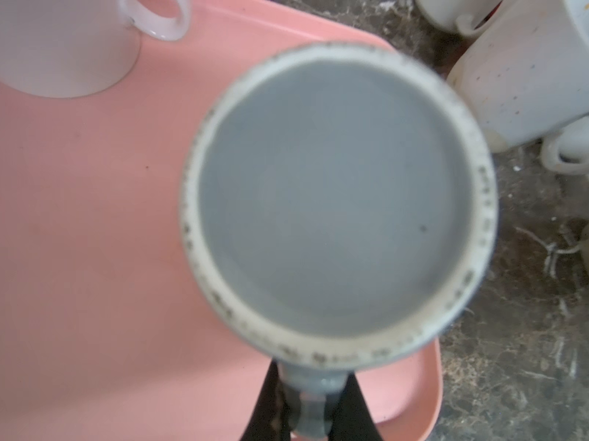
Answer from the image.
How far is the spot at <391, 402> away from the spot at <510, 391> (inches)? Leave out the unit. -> 4.0
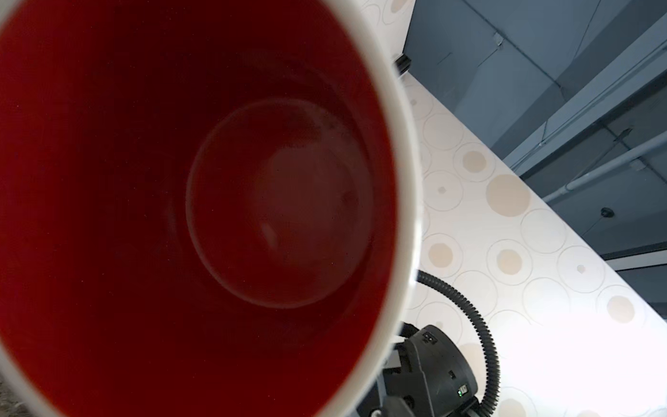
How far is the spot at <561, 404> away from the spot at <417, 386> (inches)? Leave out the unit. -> 30.4
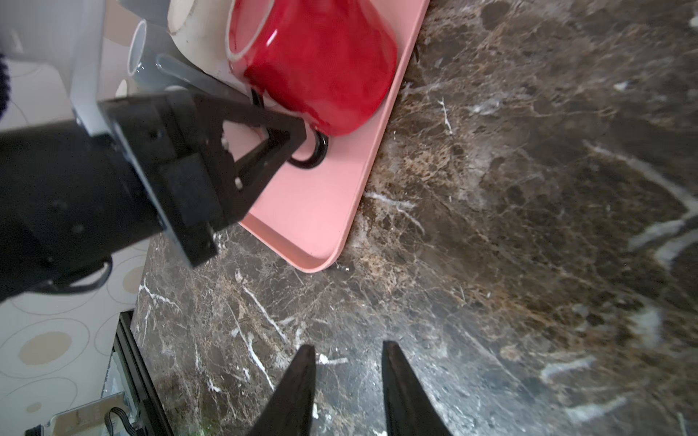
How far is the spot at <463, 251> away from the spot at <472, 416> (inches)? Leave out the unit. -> 3.3
